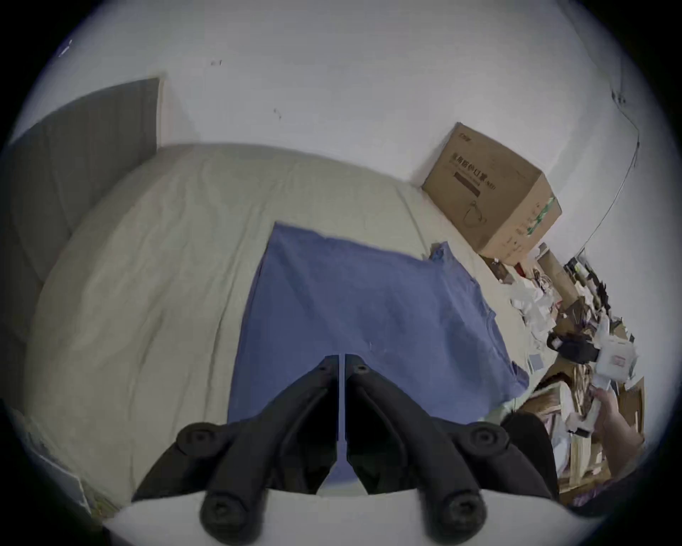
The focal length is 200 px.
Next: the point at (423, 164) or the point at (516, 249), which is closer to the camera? the point at (516, 249)
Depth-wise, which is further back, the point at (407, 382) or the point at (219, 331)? the point at (407, 382)
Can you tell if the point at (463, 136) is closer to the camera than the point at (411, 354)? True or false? false
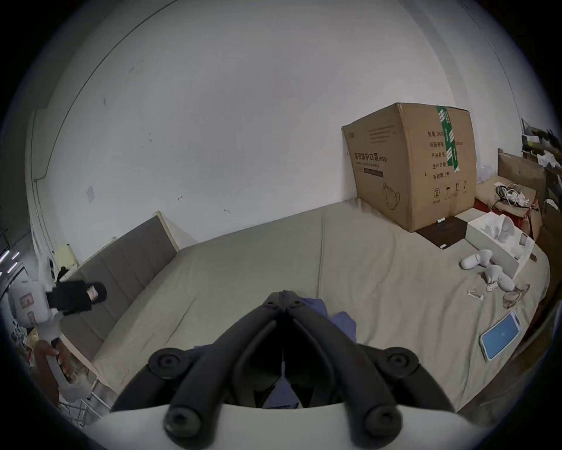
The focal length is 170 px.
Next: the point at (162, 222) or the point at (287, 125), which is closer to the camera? the point at (287, 125)
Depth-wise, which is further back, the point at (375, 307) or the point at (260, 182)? the point at (260, 182)
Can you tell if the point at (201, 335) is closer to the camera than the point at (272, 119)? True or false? true
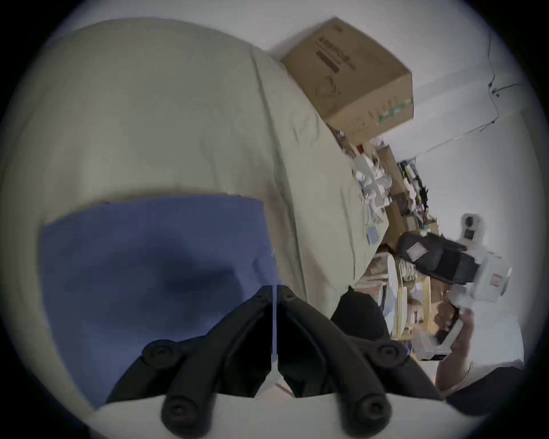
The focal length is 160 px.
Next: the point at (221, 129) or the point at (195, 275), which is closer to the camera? the point at (195, 275)
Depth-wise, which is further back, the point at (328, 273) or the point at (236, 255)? the point at (328, 273)
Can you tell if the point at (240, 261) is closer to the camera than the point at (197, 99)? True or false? true
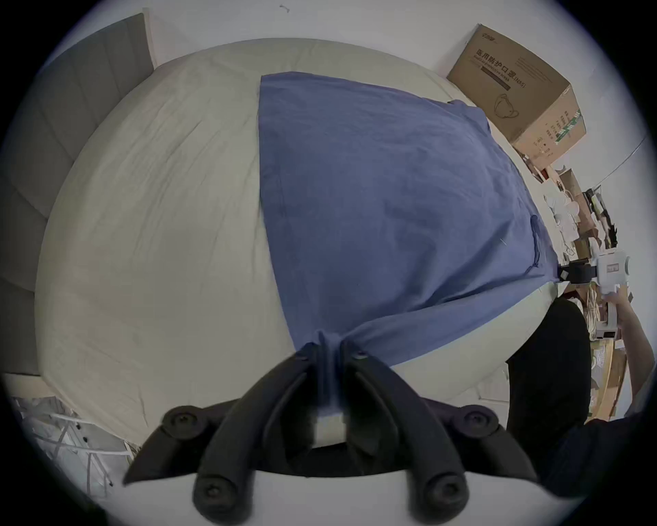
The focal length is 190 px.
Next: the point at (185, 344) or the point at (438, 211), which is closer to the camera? the point at (185, 344)
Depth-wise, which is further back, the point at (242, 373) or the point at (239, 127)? the point at (239, 127)
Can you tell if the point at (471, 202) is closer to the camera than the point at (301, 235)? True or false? false
